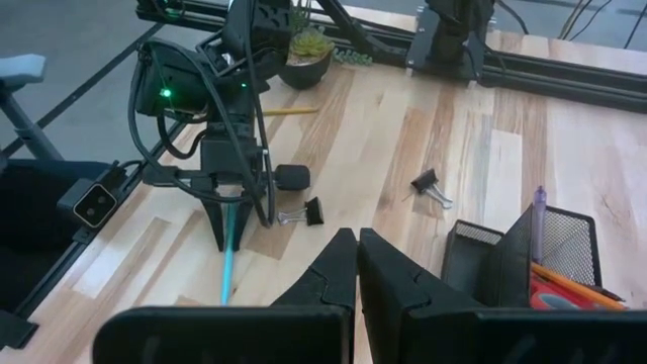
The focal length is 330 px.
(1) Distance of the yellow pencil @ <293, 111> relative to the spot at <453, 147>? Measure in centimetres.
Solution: about 25.1 cm
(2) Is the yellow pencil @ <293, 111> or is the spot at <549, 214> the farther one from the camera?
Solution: the yellow pencil @ <293, 111>
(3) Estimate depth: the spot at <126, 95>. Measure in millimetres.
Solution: about 1880 mm
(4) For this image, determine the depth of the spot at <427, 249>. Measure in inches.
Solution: about 15.4 in
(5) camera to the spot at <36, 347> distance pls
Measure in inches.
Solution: about 13.2 in
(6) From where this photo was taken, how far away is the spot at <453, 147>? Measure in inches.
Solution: about 19.0 in
